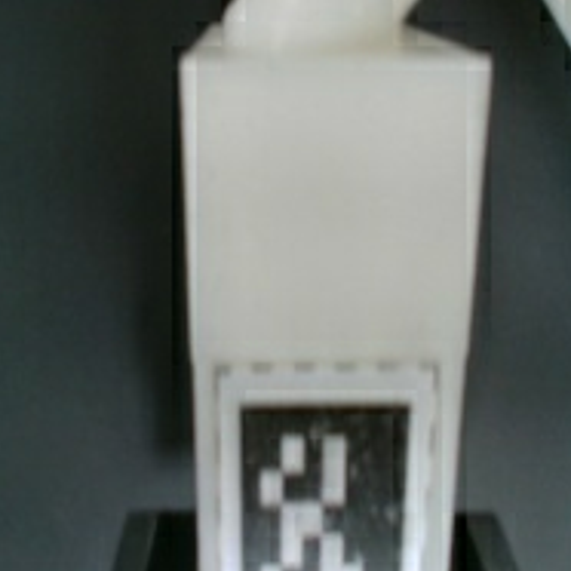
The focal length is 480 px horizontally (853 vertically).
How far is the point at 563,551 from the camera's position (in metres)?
0.136

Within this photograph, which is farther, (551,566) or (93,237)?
(551,566)

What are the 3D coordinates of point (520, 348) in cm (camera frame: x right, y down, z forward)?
(6.0, 0.9, 12.5)

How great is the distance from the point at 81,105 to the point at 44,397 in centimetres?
4.2

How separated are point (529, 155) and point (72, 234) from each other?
0.109 metres

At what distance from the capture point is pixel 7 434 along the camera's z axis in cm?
12.1

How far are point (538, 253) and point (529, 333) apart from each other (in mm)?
12

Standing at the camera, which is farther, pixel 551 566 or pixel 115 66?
pixel 551 566

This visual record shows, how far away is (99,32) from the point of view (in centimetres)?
10.6

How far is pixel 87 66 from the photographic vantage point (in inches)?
4.23

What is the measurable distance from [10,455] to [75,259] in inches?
1.38

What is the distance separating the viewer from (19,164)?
110 millimetres

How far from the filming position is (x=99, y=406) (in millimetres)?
121

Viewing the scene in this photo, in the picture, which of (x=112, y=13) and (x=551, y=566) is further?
(x=551, y=566)

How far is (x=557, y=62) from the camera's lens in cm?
11.3

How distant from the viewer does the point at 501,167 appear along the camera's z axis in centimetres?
11.7

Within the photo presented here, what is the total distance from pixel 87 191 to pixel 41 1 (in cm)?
2.5

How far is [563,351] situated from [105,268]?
0.377 ft

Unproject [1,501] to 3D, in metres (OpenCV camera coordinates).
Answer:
(-0.073, 0.031, 0.124)

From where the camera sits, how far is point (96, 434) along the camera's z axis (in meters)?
0.122

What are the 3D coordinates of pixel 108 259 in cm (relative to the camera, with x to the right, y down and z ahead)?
(-4.2, -0.4, 11.5)
